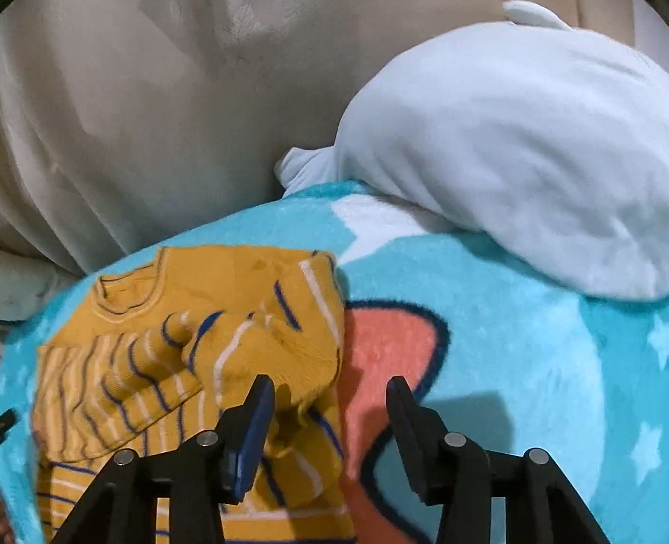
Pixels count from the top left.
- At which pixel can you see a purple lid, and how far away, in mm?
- The camera can't see the purple lid from here.
- Give a pixel on a mustard striped sweater, and its distance along the optical axis in mm.
- 220,339, 148 mm
- How far away from the viewer does the point at 470,156 sit? Use mm.
- 159 mm
